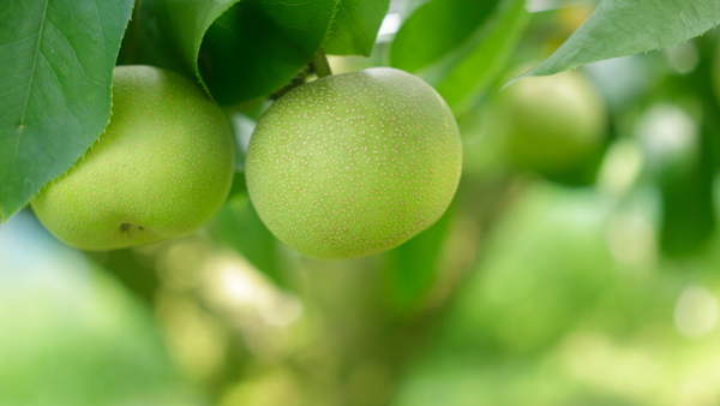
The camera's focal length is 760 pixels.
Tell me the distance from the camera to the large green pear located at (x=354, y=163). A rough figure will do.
Estimated at 282 millimetres.
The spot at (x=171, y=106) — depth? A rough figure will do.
Looks like 304 millimetres.
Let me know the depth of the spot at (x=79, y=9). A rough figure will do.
It's roughly 281 millimetres from the lens.
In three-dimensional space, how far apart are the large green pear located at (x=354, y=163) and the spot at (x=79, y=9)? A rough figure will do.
Around 117 millimetres.
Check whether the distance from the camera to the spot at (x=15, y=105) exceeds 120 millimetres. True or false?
True
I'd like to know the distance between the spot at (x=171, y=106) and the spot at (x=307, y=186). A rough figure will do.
I get 67 millimetres.
